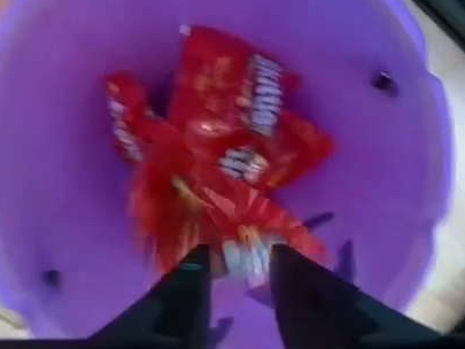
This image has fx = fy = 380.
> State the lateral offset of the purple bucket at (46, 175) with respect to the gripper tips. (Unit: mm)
left by 86
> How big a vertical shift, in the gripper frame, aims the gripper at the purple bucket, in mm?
up by 7
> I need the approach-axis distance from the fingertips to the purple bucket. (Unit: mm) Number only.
65
